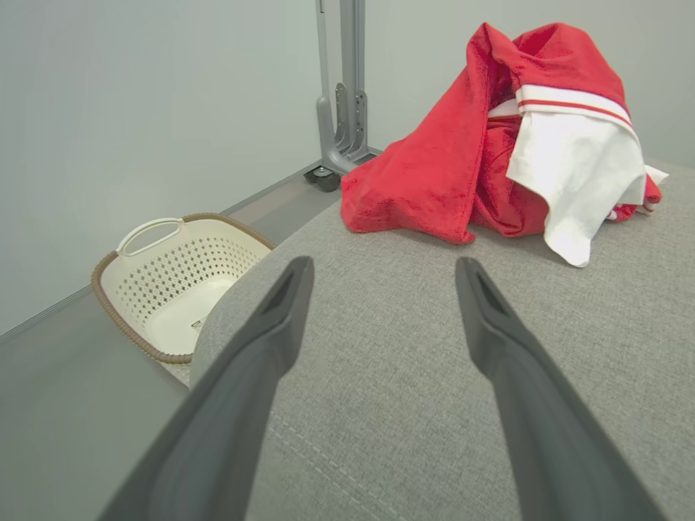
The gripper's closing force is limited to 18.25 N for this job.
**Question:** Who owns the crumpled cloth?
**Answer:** Can't tell from the photo

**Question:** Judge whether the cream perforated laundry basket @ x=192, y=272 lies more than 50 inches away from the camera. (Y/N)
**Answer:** N

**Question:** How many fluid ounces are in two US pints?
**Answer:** Two US pints contain 32 US fluid ounces.

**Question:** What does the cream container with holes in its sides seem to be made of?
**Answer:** Plastic

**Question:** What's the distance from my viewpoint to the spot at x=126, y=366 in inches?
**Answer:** The spot at x=126, y=366 has a depth from the camera of 24.6 inches.

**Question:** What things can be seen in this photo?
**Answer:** Red and white cloth, basket, grey padded surface, wheeled metal stand, gripper fingers

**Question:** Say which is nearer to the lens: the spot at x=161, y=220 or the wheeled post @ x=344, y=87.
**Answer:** Out of the spot at x=161, y=220 and the wheeled post @ x=344, y=87, closest to the camera is the spot at x=161, y=220.

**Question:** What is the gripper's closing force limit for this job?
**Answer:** The closing force limit is 18.25 N.

